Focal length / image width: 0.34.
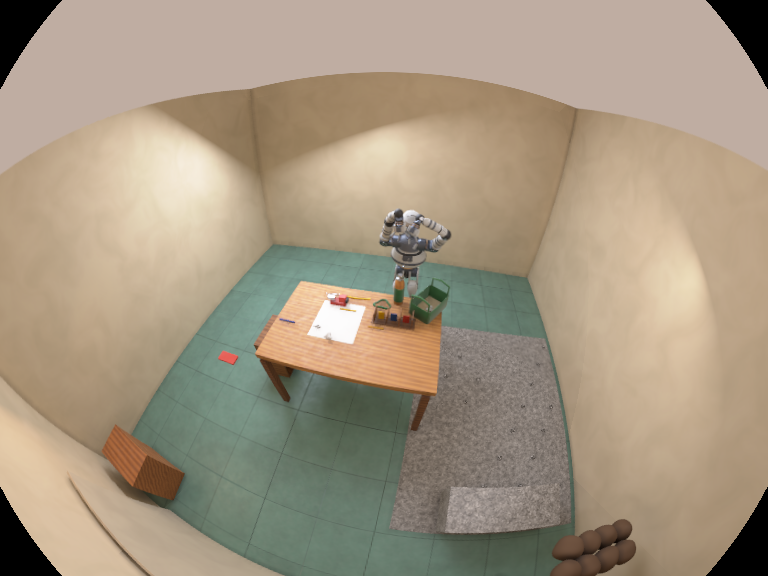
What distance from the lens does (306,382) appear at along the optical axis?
92.97 inches

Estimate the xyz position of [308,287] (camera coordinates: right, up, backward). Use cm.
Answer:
(-69.2, 0.5, -232.1)

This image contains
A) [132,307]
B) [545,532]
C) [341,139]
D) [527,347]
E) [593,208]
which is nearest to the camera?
[545,532]

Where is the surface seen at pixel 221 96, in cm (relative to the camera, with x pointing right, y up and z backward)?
(-204.5, 241.0, -219.3)

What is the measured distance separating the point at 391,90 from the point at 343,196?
1.639m

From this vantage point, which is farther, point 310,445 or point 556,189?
point 556,189

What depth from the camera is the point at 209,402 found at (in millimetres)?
2045

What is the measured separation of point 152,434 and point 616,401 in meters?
4.275

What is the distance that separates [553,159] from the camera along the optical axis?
2.578 meters

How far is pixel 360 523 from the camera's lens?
4.541 feet

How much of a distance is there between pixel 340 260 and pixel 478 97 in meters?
3.020

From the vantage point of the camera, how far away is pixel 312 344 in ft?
6.001

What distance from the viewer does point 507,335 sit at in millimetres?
2859

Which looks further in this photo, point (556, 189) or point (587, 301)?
point (556, 189)

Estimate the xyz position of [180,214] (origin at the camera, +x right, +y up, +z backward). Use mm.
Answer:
(-2273, 821, -2208)

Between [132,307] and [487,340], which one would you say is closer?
[132,307]

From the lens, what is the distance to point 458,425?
2.043 metres

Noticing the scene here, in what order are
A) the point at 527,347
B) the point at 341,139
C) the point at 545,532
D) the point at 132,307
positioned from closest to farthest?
the point at 545,532 → the point at 132,307 → the point at 527,347 → the point at 341,139

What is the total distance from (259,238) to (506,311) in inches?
153.95

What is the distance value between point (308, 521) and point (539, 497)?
173.3 cm

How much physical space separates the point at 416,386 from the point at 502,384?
1.306 m

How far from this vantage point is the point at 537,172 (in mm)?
2753

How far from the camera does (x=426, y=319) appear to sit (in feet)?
6.493
